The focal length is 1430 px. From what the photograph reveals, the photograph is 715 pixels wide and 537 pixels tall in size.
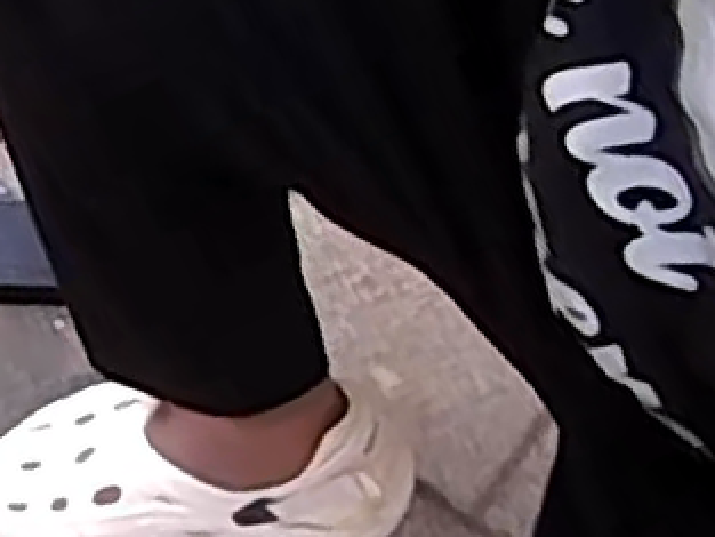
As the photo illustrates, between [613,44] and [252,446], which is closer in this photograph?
[613,44]

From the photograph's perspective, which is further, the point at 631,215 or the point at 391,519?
the point at 391,519

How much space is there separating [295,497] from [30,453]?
0.597ft

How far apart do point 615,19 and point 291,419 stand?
17.82 inches

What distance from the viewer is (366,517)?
88.6 cm

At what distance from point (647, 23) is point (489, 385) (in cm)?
59.9

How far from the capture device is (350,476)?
0.858m

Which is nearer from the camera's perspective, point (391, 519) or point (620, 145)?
point (620, 145)

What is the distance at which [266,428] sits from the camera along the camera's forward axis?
2.761ft

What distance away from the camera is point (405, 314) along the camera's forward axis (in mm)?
1032

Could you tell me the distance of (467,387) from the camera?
3.286ft

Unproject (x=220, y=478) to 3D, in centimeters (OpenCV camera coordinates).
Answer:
(-8.2, 12.6, 86.2)

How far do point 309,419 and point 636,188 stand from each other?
0.419 meters

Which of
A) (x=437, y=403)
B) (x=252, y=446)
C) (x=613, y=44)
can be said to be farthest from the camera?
(x=437, y=403)

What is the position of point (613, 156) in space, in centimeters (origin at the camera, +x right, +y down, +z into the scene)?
(7.8, -3.4, 44.6)

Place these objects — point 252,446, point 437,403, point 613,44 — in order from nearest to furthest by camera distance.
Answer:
1. point 613,44
2. point 252,446
3. point 437,403

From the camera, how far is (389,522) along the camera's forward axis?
90.7cm

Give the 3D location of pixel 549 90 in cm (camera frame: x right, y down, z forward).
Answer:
(5.9, -5.5, 44.4)

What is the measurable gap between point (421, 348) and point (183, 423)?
0.738 ft

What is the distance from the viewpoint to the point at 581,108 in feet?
1.448

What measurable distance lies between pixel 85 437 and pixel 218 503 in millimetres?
101

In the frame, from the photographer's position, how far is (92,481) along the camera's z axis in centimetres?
88.8

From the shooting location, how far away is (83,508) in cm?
88.4
